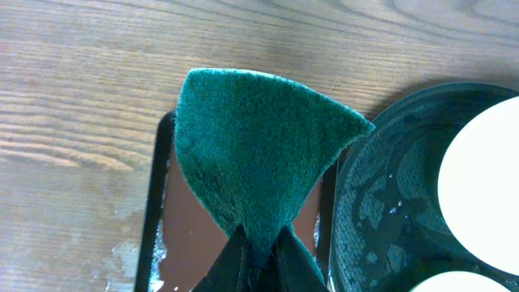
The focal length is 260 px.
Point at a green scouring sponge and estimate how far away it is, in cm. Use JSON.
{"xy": [263, 132], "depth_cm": 8.9}
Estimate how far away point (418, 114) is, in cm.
31.7
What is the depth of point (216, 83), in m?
0.092
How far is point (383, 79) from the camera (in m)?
0.327
